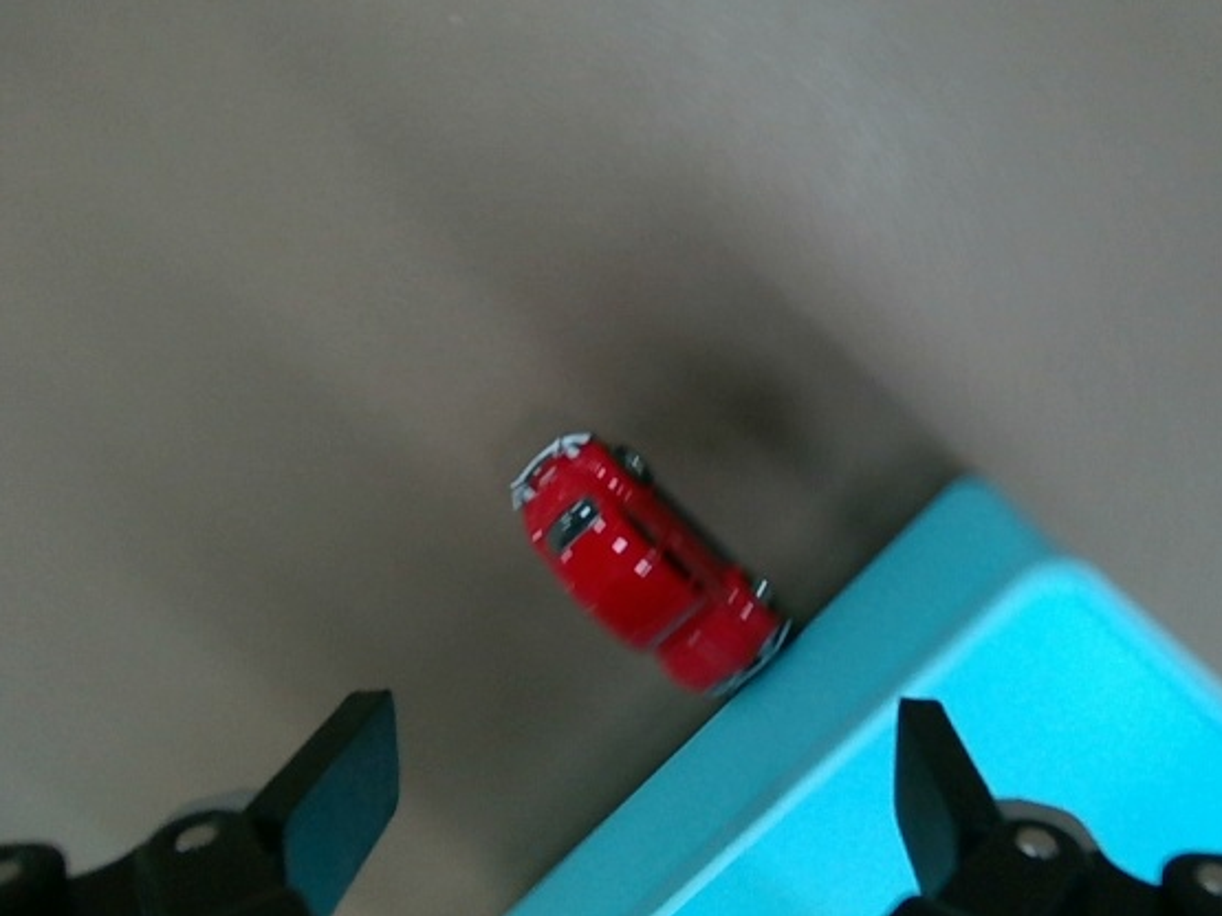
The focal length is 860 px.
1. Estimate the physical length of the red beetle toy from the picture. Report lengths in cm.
11.5 cm.
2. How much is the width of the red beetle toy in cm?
5.0 cm.
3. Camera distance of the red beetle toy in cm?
29.2 cm.
